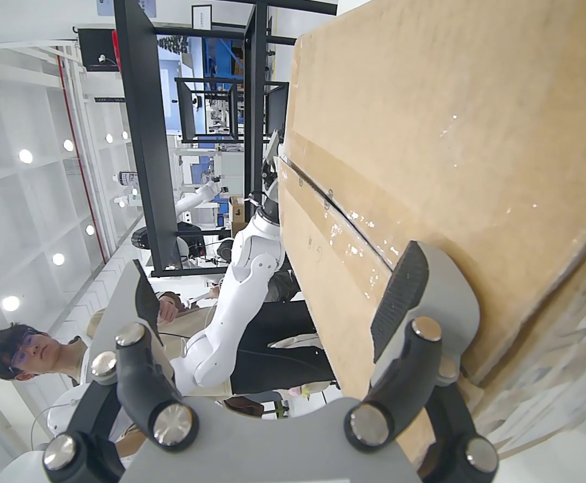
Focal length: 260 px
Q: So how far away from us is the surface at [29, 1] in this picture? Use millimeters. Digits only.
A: 2252
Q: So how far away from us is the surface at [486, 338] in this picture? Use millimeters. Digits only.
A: 81
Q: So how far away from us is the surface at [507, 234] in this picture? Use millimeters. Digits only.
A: 75
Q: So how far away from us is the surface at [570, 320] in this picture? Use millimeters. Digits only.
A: 66
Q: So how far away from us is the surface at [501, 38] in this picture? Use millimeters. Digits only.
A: 72
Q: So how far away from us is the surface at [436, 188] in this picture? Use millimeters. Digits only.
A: 100
